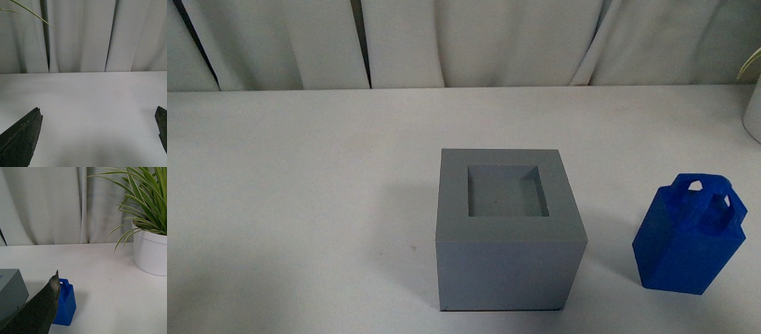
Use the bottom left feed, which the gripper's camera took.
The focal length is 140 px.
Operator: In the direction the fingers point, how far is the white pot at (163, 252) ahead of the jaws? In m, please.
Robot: Something like 0.223 metres.
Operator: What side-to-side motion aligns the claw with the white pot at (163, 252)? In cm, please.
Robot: It's 13.9 centimetres to the right.
